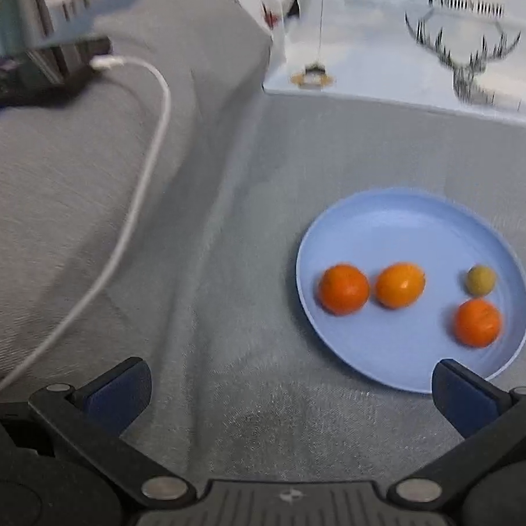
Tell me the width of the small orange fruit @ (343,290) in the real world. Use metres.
0.037
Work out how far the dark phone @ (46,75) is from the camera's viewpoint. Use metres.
0.226
